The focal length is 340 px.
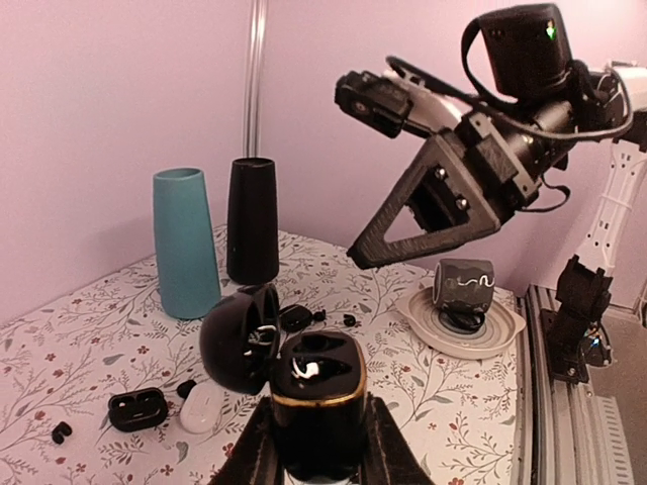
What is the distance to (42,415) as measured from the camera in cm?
26.9

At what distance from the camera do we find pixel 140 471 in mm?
247

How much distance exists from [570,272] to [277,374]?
1.701 feet

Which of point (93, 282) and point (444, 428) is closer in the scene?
point (444, 428)

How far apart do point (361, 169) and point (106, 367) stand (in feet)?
2.08

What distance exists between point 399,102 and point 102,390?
43.3 centimetres

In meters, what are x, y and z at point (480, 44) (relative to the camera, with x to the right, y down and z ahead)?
(0.318, -0.381, 0.558)

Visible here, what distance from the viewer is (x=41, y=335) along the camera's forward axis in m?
0.39

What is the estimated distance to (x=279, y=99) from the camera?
0.81 metres

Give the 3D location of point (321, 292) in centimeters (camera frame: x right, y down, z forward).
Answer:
(0.4, 9.6, 59.9)

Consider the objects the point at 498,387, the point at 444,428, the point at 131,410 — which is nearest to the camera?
the point at 131,410

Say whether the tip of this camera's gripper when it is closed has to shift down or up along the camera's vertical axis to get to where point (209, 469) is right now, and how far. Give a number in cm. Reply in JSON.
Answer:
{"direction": "down", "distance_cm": 17.0}

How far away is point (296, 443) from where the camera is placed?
67 mm

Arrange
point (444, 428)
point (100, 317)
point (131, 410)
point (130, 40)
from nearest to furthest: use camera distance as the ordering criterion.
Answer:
1. point (131, 410)
2. point (444, 428)
3. point (100, 317)
4. point (130, 40)

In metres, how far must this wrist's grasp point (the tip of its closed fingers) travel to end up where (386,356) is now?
0.38

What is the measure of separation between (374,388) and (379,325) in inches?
5.37

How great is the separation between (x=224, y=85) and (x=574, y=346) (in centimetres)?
88.6

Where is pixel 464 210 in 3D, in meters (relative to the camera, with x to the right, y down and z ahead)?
(0.082, -0.015, 0.183)

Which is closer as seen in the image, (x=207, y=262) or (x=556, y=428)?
(x=556, y=428)

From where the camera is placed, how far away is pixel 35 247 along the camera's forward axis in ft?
1.42

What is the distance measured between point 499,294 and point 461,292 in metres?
0.19

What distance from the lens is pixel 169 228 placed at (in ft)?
1.42

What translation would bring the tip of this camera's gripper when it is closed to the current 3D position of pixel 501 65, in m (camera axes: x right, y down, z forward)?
(0.122, -0.168, 0.097)

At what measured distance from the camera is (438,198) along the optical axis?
192 millimetres

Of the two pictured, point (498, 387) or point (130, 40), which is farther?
point (130, 40)

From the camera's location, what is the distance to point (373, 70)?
2.223 feet

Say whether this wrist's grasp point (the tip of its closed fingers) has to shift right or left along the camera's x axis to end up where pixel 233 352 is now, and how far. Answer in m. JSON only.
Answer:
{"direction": "left", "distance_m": 0.019}
